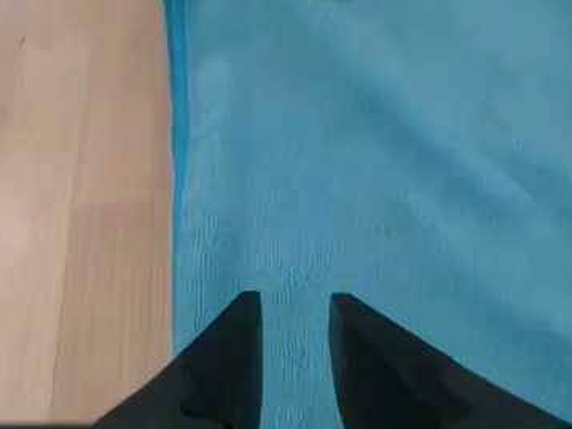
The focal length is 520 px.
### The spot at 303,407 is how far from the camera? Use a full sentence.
From the viewpoint of this photo, the spot at 303,407 is 17.3 centimetres away.

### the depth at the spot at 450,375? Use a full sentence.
From the lens, the spot at 450,375 is about 6.9 centimetres away.

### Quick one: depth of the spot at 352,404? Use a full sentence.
From the viewpoint of this photo, the spot at 352,404 is 9.6 centimetres away.

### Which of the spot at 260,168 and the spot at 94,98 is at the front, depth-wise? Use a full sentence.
From the camera's viewpoint, the closer of the spot at 260,168 and the spot at 94,98 is the spot at 260,168.

